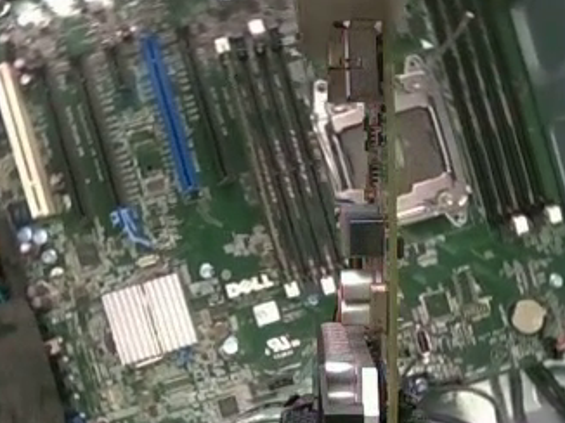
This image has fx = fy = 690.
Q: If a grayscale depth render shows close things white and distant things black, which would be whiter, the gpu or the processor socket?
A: the gpu
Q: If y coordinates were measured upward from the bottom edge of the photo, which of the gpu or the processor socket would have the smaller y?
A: the gpu
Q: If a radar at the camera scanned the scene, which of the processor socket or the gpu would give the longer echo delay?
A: the processor socket
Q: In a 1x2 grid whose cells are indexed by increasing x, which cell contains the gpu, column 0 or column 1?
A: column 1
